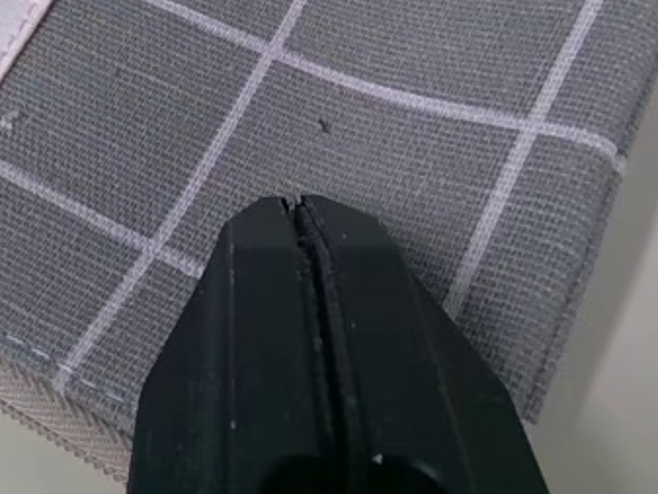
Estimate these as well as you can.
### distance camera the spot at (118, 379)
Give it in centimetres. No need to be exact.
9 centimetres

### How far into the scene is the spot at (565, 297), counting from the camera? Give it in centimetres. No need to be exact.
9 centimetres

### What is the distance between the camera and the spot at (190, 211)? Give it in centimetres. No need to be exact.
10 centimetres

